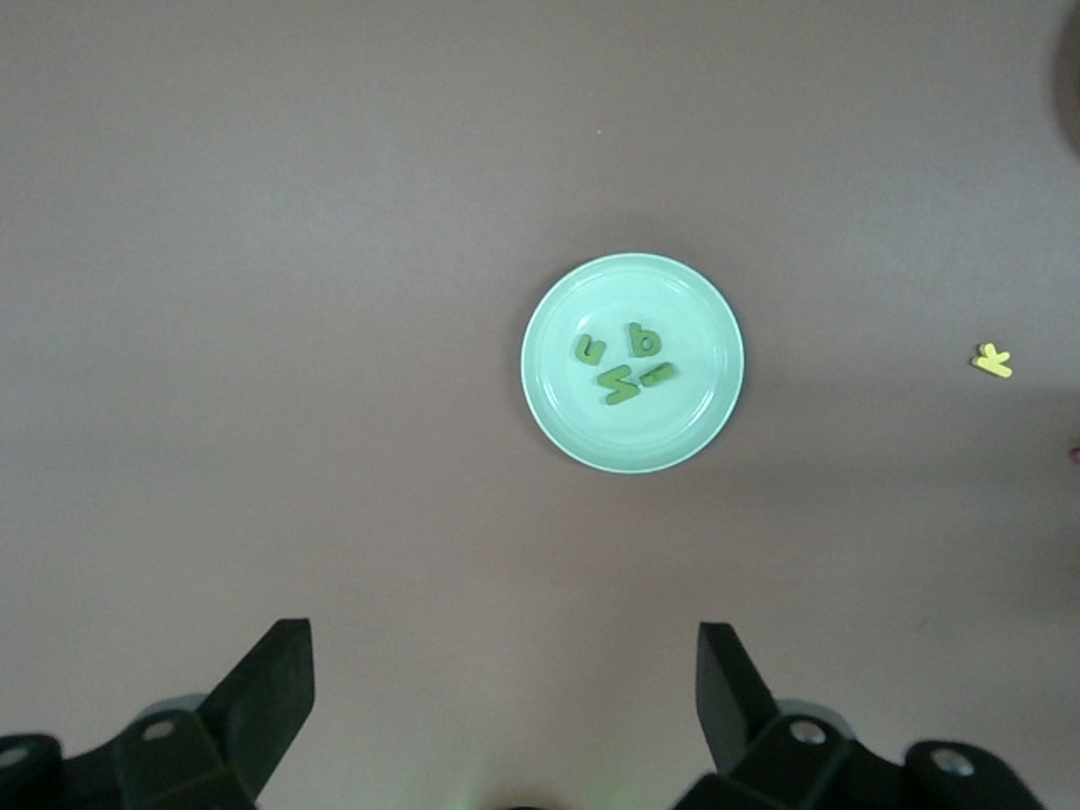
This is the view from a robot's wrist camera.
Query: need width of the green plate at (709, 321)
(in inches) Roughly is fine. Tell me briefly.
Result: Roughly 8 inches.
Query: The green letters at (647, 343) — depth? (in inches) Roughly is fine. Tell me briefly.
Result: 24 inches, roughly.
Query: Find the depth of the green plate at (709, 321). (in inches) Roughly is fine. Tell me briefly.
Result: Looks like 23 inches.
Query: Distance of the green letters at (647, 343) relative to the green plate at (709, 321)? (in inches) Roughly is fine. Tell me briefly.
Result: approx 2 inches
